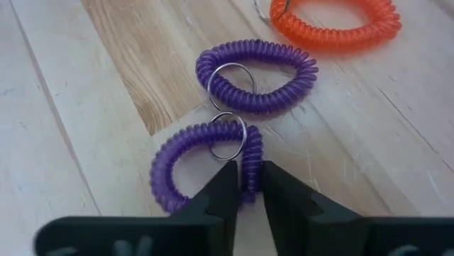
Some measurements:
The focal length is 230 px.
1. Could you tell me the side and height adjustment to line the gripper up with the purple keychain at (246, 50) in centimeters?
Slide 0.1 cm left and 5.2 cm up.
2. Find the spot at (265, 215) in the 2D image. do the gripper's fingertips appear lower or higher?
The gripper's fingertips are higher in the 2D image.
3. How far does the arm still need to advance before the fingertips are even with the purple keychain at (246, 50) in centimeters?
Around 2.6 cm forward.
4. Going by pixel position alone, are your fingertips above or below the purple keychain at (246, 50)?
The fingertips appear below the purple keychain at (246, 50) in the picture.
